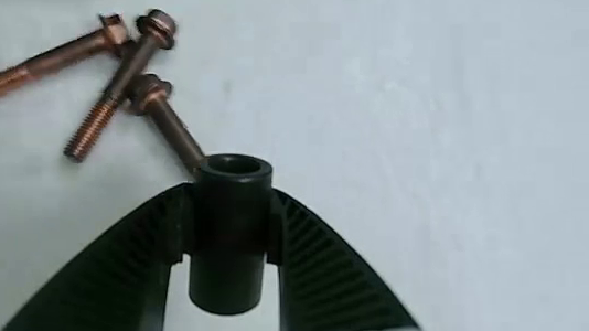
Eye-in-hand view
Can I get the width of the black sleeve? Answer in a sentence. Side to side, the width of the black sleeve is about 2.0 cm.
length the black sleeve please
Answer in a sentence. Measured along its longest side, the black sleeve is about 4.3 cm.
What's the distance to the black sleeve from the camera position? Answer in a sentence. Seen from the camera, the black sleeve lies at a depth of 12.6 cm.
